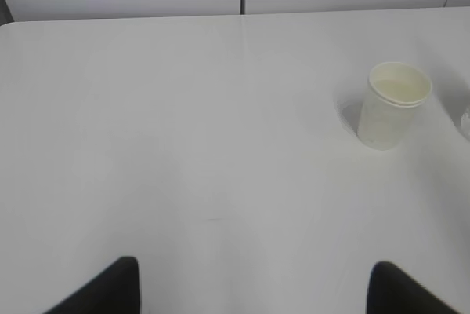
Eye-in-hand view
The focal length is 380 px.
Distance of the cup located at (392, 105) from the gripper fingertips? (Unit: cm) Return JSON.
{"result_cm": 35.8}
